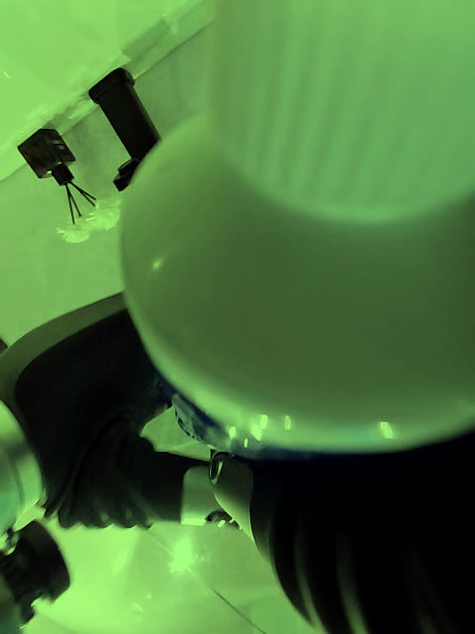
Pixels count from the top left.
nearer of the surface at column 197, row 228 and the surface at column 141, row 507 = surface at column 197, row 228
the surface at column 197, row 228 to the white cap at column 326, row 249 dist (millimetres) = 26
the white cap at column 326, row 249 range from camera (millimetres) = 51
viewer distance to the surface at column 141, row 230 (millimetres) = 69
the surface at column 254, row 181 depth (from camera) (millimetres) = 56
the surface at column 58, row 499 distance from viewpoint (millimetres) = 187
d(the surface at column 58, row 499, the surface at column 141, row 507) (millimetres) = 52
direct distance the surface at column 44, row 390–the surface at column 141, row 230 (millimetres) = 153
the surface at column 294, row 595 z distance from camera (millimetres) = 65
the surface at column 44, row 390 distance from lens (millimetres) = 178
